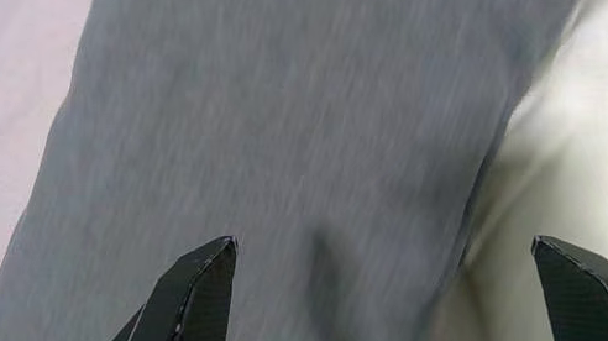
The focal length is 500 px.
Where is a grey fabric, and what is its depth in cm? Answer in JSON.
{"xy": [303, 71], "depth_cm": 17.2}
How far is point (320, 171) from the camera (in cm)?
16.7
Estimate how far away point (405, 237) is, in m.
0.170
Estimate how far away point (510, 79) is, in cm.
17.8
